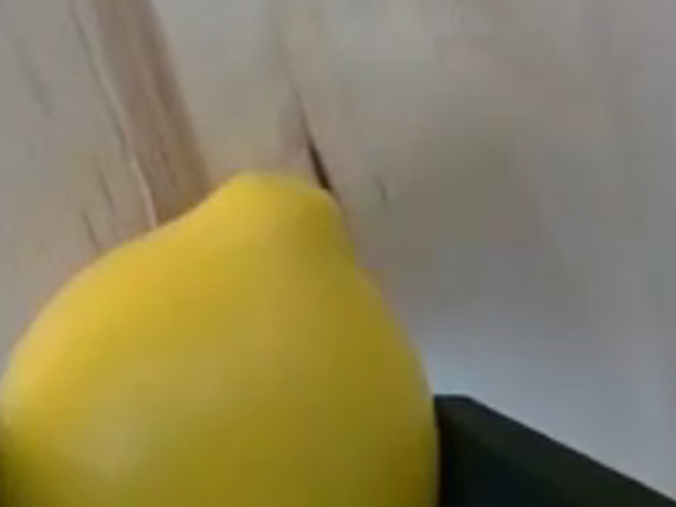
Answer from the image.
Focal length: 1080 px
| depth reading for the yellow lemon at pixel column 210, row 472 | 8.7 cm |
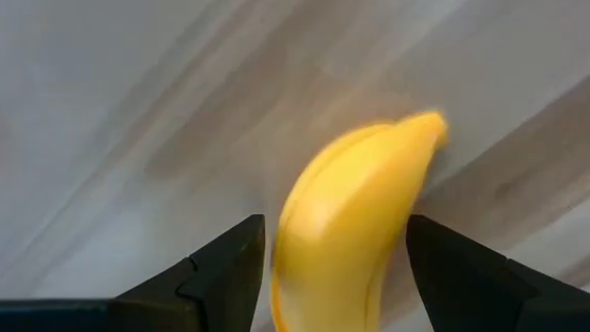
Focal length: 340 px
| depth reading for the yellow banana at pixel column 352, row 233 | 9.6 cm |
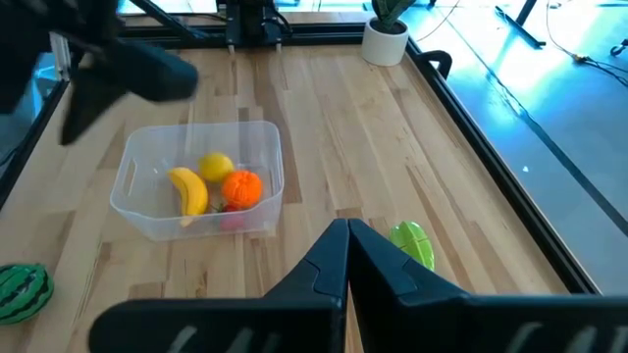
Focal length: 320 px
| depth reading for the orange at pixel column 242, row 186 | 42.9 cm |
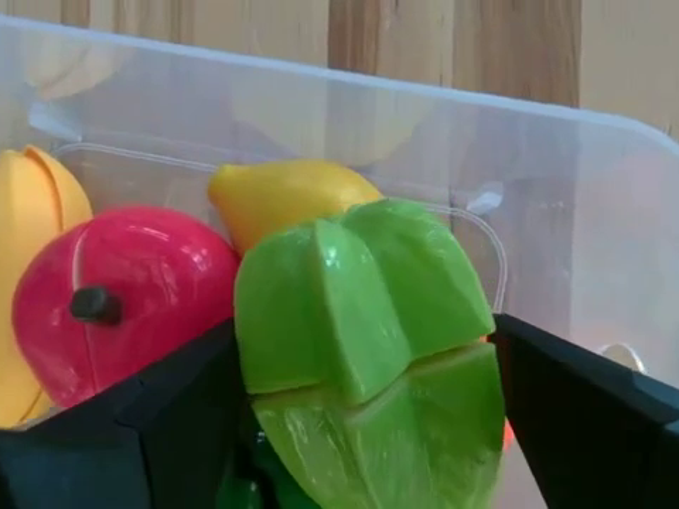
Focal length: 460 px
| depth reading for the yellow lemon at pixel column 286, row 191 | 11.7 cm |
